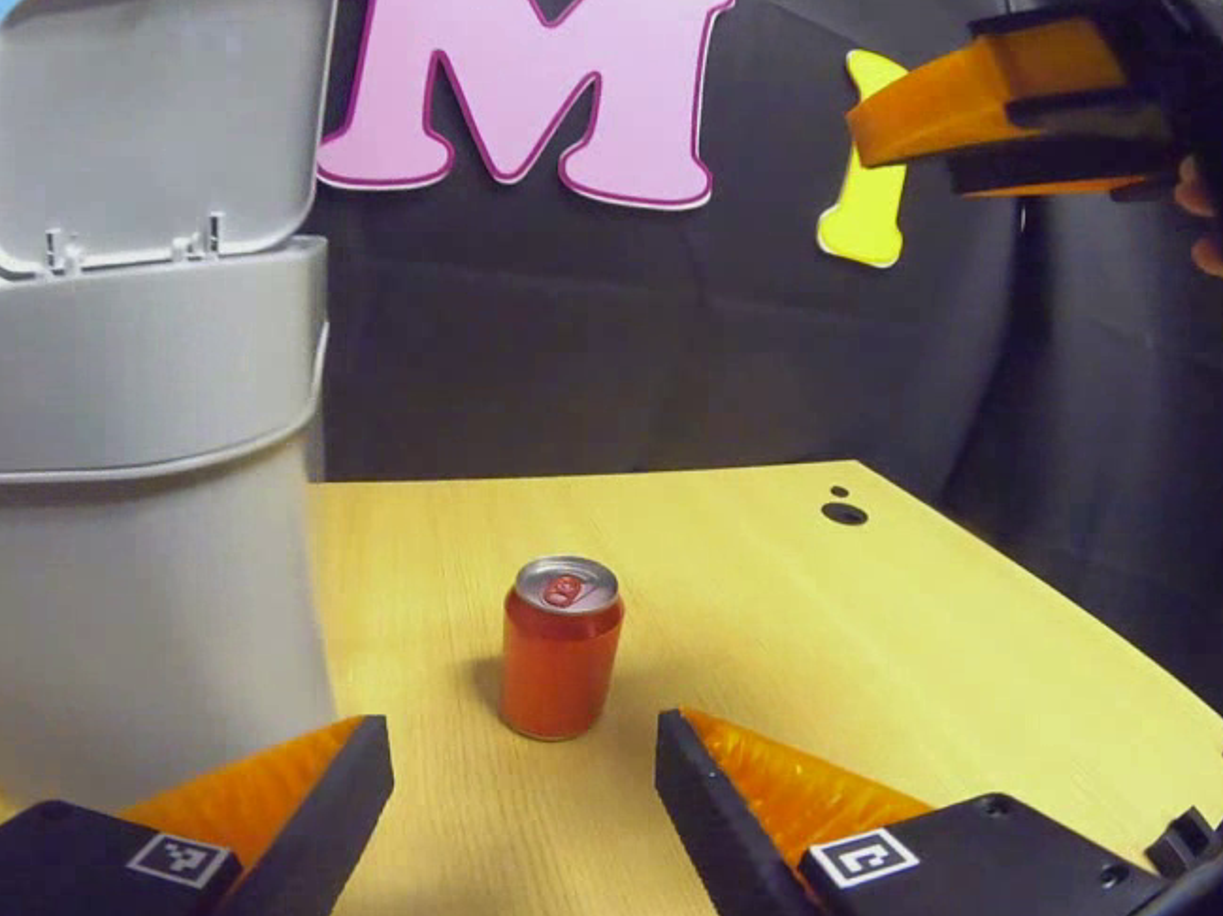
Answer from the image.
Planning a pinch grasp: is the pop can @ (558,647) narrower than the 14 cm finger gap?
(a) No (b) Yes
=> (b) Yes
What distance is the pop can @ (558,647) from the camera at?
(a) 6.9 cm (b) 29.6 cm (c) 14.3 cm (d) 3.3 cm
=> (b) 29.6 cm
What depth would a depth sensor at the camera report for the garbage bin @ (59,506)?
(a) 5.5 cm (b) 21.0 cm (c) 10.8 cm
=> (c) 10.8 cm
